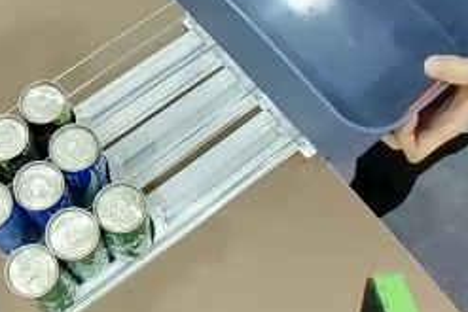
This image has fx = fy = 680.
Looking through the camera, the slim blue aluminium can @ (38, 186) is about 0.658 m away.
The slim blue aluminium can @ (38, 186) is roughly 0.051 m across.
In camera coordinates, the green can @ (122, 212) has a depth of 0.646 m.
